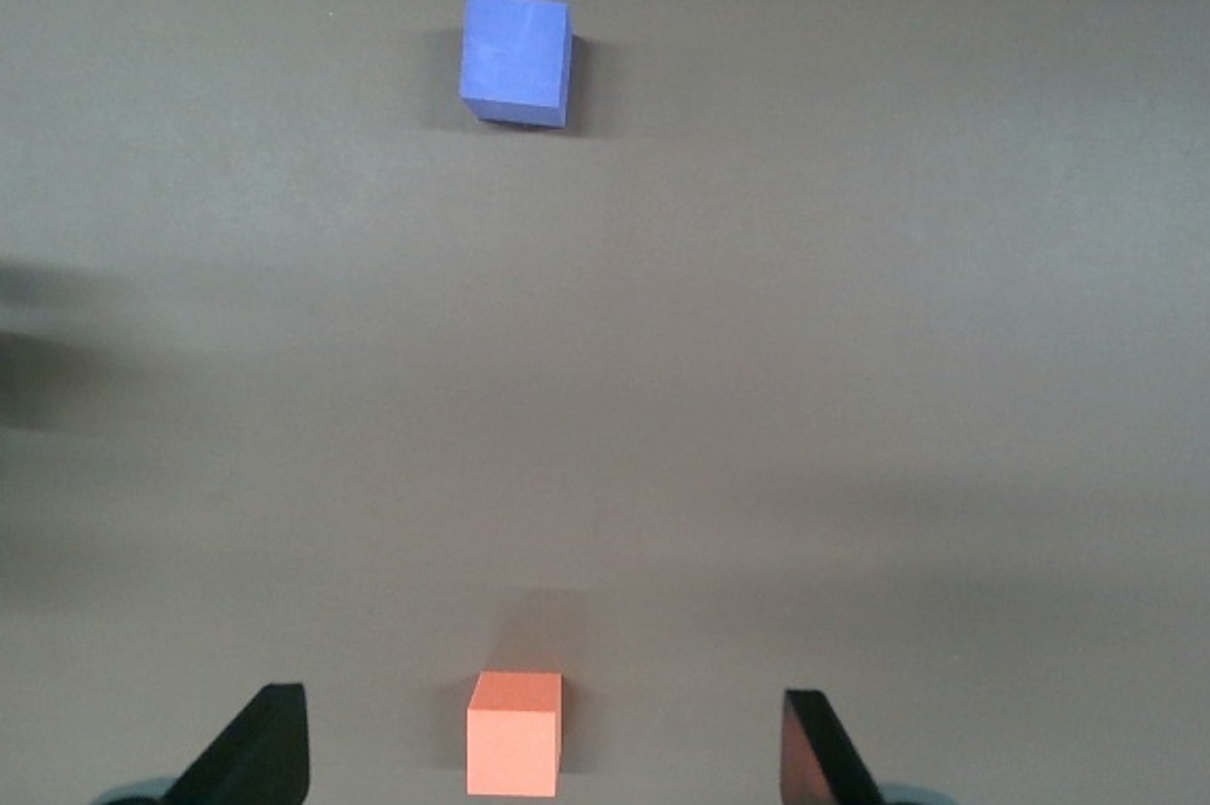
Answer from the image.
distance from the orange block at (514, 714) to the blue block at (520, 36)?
42.8 cm
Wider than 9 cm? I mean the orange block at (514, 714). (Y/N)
N
